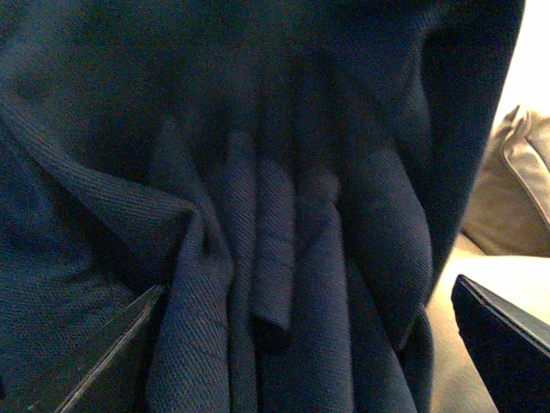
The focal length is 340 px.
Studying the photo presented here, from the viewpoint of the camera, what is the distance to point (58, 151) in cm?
8.2

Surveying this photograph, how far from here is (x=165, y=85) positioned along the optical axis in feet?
0.33

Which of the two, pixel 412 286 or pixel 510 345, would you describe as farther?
pixel 412 286

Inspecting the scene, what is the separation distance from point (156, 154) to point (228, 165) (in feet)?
0.07

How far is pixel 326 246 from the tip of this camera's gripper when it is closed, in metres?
0.01

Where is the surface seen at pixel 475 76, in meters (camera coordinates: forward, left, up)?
(0.097, -0.057, 0.039)

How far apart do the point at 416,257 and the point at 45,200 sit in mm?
105

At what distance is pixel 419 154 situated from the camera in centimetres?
10.7

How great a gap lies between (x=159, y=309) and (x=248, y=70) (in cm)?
7.3

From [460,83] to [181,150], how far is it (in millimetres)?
85

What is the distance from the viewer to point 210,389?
0.249 ft

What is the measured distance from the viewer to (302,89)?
0.343 ft

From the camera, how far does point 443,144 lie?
10.8 cm

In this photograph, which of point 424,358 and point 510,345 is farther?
point 424,358

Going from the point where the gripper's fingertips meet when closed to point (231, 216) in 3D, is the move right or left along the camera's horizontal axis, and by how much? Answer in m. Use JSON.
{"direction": "left", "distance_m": 0.020}

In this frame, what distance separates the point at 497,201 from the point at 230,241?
52.1 cm

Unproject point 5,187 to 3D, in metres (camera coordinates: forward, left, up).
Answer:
(0.089, 0.071, 0.006)

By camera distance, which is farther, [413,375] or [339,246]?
[413,375]

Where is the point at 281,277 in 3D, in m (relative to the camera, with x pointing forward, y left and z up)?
(0.092, -0.002, -0.018)

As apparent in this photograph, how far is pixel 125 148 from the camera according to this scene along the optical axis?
0.10 m

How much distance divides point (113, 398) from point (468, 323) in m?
0.09

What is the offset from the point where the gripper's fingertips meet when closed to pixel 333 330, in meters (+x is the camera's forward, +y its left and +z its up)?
(-0.008, -0.008, -0.010)

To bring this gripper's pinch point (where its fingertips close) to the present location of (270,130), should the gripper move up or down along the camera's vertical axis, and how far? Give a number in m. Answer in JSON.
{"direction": "up", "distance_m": 0.047}

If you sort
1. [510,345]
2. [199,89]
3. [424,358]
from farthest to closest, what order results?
[424,358], [199,89], [510,345]

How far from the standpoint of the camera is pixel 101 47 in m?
0.09

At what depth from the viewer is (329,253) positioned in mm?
100

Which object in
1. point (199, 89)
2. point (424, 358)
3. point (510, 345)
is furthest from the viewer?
point (424, 358)
